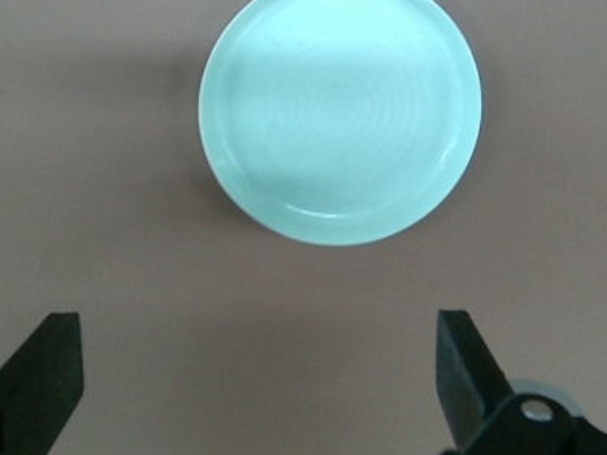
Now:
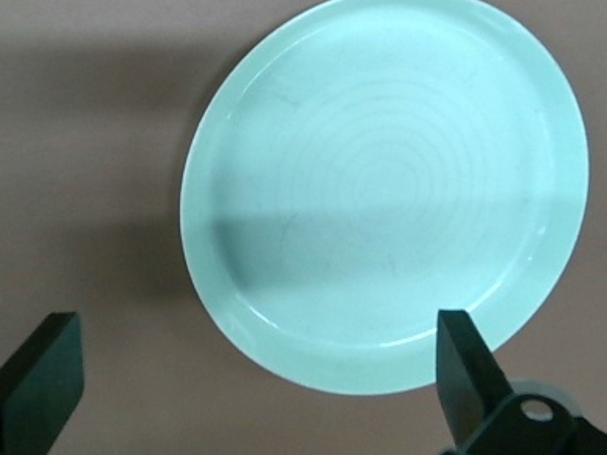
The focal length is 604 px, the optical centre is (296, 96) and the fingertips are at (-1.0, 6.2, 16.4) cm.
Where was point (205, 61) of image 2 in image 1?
[223, 13]
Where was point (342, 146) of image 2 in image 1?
[310, 76]
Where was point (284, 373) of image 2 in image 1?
[272, 226]
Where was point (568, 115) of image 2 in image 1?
[467, 62]
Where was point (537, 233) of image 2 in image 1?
[450, 145]
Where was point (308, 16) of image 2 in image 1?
out of view
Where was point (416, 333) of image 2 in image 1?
[359, 210]
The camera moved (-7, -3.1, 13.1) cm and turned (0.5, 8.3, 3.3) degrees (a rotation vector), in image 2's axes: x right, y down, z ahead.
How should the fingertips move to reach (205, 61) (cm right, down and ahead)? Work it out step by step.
In image 1: (223, 13)
Lens distortion: small
With the camera's turn undone = (223, 13) rotated by (-0.5, -8.3, -3.3) degrees = (127, 23)
Shift in x = 127 - 205 = -78 px
Pixels from centre = 127 - 296 = -169 px
Depth = (focal length × move right - pixels from centre × move ahead) / shift = (604 × (-7) - (-169) × 13.1) / (-78) = (-4228 - (-2213.9)) / (-78) = -2014.1 / (-78) = 25.8 cm
Right of the camera = (x - centre x) × depth / focal length = (205 - 296) × 25.8 / 604 = -3.9 cm
Down from the camera = (y - centre y) × depth / focal length = (61 - 96) × 25.8 / 604 = -1.5 cm
From the fingertips = (right, down, depth) - fingertips = (-3.9, -1.5, 25.8) - (-1.0, 6.2, 16.4) = (-2.9, -7.7, 9.4) cm
Between the fingers? no
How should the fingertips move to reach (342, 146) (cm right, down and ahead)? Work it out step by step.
In image 1: (310, 76)
Lens distortion: small
With the camera's turn undone = (310, 76) rotated by (-0.5, -8.3, -3.3) degrees = (221, 83)
Shift in x = 221 - 342 = -121 px
Pixels from centre = 221 - 296 = -75 px
Depth = (focal length × move right - pixels from centre × move ahead) / shift = (604 × (-7) - (-75) × 13.1) / (-121) = (-4228 - (-982.5)) / (-121) = -3245.5 / (-121) = 26.8 cm
Right of the camera = (x - centre x) × depth / focal length = (342 - 296) × 26.8 / 604 = 2.0 cm
Down from the camera = (y - centre y) × depth / focal length = (146 - 96) × 26.8 / 604 = 2.2 cm
From the fingertips = (right, down, depth) - fingertips = (2.0, 2.2, 26.8) - (-1.0, 6.2, 16.4) = (3.0, -4.0, 10.4) cm
Between the fingers? no
